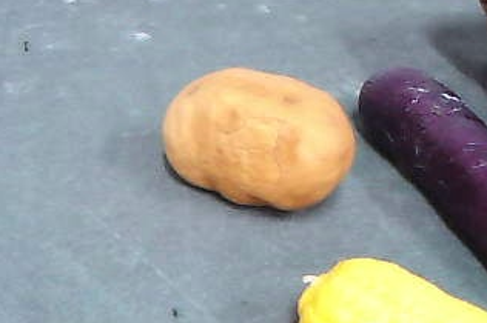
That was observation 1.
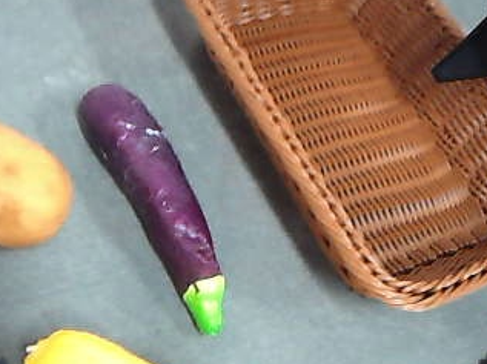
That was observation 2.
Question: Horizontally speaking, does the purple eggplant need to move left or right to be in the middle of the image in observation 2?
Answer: Right.

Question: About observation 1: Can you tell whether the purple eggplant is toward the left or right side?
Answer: Right.

